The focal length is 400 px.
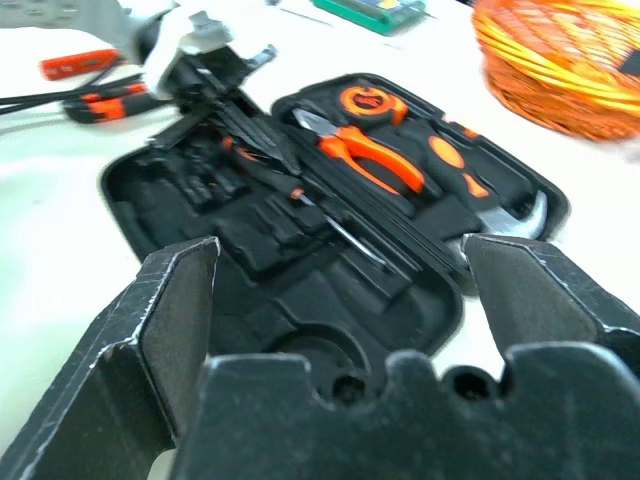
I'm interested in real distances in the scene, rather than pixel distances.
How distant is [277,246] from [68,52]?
360 mm

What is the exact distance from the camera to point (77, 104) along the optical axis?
1.130ft

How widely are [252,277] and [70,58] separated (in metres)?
0.322

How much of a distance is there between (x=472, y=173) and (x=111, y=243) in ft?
0.877

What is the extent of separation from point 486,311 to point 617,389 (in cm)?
4.9

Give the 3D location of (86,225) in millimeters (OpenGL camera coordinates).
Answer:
(-161, 8, -277)

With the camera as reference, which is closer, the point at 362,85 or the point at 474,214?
the point at 474,214

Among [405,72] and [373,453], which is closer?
[373,453]

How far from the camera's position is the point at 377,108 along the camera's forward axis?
13.97 inches

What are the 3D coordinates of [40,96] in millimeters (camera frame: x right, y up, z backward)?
(-252, 128, -362)

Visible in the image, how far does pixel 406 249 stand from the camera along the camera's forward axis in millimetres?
258

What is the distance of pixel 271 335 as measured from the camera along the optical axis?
0.216 meters

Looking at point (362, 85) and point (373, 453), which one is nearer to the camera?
point (373, 453)

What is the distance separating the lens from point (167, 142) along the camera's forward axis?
0.296 m

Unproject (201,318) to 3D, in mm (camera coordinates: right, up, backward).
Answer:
(-24, -17, -84)

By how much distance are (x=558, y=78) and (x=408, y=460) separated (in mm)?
405

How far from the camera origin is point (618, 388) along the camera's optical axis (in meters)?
0.046

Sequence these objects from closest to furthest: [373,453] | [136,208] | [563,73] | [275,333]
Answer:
[373,453] → [275,333] → [136,208] → [563,73]

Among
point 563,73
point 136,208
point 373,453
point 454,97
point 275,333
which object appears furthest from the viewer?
point 454,97

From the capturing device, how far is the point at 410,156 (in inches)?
12.52

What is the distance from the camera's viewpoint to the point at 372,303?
0.234 m

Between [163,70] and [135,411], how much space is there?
26.9 centimetres

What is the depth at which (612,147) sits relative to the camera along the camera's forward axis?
1.326ft
